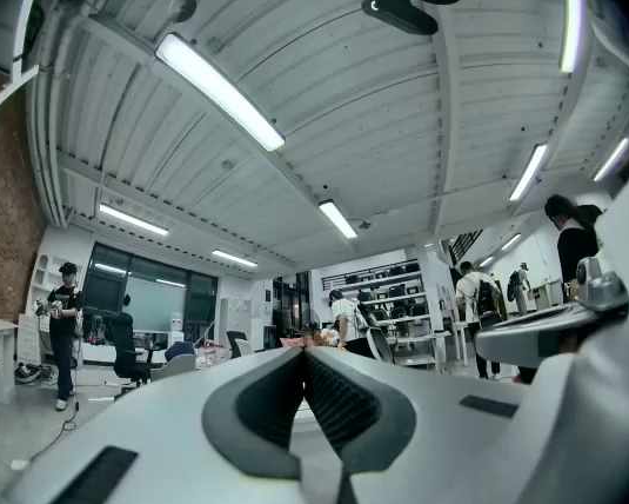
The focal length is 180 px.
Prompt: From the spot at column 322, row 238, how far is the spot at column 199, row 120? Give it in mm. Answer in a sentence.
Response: A string stretched from the spot at column 322, row 238 to the spot at column 199, row 120 would measure 3075mm.

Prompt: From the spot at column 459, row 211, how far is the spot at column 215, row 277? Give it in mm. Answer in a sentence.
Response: A string stretched from the spot at column 459, row 211 to the spot at column 215, row 277 would measure 6311mm.

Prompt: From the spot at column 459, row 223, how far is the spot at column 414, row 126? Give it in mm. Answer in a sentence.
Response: A string stretched from the spot at column 459, row 223 to the spot at column 414, row 126 would measure 2845mm.

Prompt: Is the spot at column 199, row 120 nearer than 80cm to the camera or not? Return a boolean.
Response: false

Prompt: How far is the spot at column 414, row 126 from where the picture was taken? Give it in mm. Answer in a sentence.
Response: The estimated depth of the spot at column 414, row 126 from the camera is 1628mm.

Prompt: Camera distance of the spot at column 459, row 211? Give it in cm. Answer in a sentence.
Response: The spot at column 459, row 211 is at a depth of 308.2cm.

